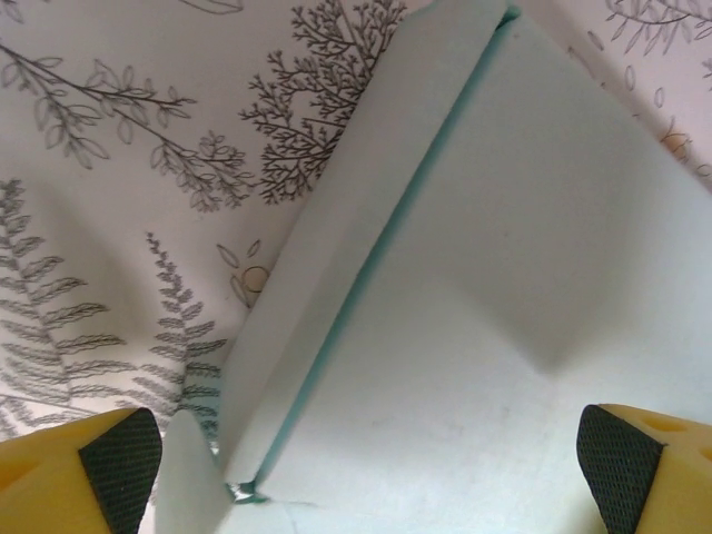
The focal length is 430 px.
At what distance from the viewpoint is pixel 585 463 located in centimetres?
9.1

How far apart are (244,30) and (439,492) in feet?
0.383

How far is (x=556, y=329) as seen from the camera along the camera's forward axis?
0.336 ft

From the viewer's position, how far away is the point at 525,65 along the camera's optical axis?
8.1 cm

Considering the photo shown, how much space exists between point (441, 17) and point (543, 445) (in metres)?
0.104

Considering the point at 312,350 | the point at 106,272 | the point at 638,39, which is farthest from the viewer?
the point at 638,39

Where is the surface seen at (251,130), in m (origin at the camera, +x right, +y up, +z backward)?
(-0.026, 0.033, -0.103)

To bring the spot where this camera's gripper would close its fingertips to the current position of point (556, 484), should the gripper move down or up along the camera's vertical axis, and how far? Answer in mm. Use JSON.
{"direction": "down", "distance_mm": 26}

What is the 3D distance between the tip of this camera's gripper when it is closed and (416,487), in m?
0.022

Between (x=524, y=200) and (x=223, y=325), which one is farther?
(x=223, y=325)

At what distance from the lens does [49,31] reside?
3.35 inches

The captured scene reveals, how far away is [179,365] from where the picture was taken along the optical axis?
0.116 meters

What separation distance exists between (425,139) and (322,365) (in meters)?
0.046

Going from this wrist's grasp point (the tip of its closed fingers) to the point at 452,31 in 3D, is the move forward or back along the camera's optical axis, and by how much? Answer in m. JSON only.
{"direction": "back", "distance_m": 0.020}

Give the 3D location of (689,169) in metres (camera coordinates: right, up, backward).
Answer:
(0.121, 0.036, -0.157)

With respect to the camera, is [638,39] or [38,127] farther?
[638,39]

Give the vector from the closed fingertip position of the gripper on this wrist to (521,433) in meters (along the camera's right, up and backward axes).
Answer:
(0.039, -0.007, -0.014)

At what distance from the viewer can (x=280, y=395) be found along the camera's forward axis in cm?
8.2

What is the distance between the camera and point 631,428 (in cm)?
7.6

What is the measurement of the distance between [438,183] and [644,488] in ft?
0.209

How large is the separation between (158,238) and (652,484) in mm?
111

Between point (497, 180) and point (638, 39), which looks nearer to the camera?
point (497, 180)

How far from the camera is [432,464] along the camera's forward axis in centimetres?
10.0

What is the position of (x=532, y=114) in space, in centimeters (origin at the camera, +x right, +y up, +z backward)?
(3.4, 3.0, -8.5)

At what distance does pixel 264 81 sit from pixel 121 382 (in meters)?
0.084

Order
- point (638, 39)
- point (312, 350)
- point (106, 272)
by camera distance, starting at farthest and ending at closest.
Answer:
point (638, 39)
point (106, 272)
point (312, 350)

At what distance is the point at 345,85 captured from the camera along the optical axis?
10.7cm
